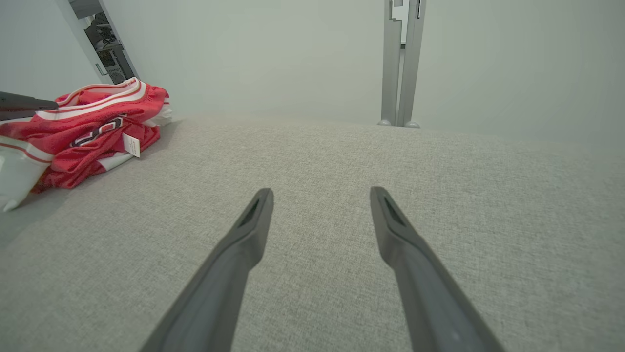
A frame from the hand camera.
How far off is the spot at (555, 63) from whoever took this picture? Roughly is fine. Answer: 17 inches.
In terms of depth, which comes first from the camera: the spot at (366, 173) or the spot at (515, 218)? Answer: The spot at (515, 218).
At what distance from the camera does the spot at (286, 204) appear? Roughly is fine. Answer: 9 inches.
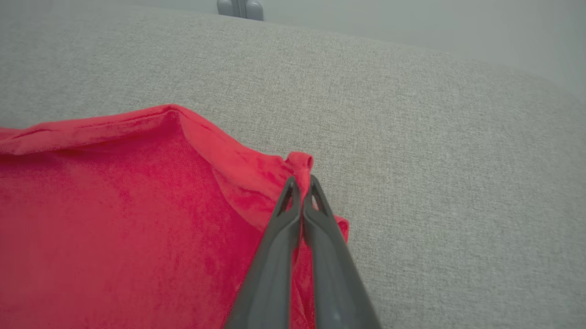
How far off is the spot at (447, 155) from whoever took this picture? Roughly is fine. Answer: 7 inches.
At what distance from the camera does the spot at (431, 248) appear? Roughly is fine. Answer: 6 inches.
